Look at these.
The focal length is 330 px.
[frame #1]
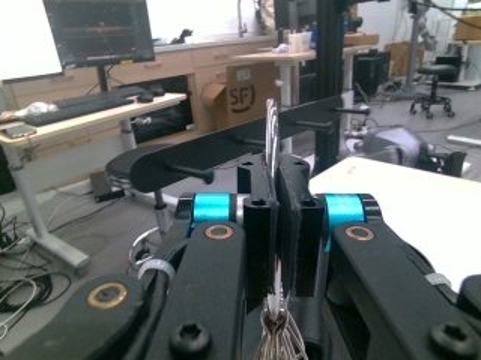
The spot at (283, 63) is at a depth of 213 centimetres.
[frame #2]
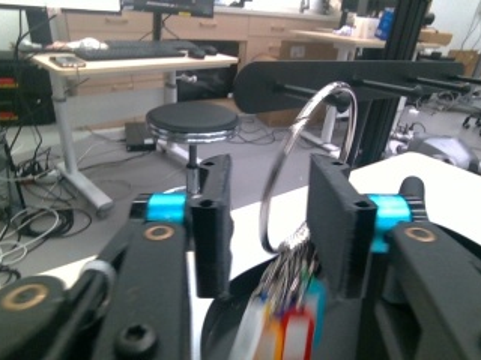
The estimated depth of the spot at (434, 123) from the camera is 295 centimetres.
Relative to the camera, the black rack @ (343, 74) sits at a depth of 19 centimetres.
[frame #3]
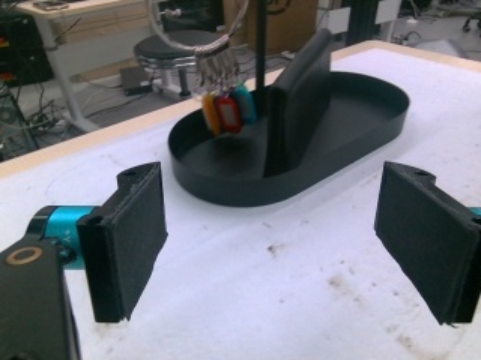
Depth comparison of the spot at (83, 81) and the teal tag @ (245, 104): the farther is the spot at (83, 81).
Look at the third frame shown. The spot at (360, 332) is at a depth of 19 centimetres.
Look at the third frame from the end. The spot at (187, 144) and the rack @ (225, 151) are 3 centimetres apart.
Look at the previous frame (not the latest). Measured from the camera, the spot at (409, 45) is 115 centimetres away.
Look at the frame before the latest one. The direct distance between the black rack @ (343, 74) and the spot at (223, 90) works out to 270 centimetres.
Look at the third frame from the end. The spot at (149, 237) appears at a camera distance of 139 centimetres.
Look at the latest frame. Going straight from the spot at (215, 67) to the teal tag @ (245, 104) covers 5 centimetres.
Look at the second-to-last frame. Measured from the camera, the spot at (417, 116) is 314 centimetres away.
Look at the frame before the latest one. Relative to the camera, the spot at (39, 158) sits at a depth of 170 centimetres.
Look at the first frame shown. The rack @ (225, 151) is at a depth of 24 centimetres.
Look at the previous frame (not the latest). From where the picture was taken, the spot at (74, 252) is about 121 centimetres away.
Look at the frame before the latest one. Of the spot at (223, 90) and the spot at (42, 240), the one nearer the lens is the spot at (42, 240).
